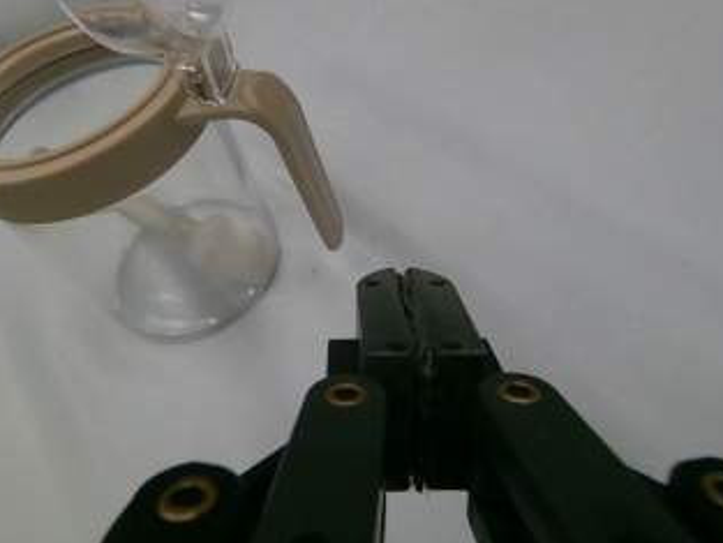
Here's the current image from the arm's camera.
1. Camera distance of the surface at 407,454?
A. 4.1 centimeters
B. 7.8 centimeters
B
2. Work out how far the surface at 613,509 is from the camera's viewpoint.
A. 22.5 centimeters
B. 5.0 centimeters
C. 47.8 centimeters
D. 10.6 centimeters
B
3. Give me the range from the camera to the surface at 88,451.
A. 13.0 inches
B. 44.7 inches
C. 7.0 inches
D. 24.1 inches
C
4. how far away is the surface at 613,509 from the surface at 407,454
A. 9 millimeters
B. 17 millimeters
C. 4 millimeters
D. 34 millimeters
D
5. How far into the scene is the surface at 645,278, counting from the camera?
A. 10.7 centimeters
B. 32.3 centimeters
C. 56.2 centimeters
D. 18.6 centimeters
D
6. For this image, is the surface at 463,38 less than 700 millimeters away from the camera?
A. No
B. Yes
B
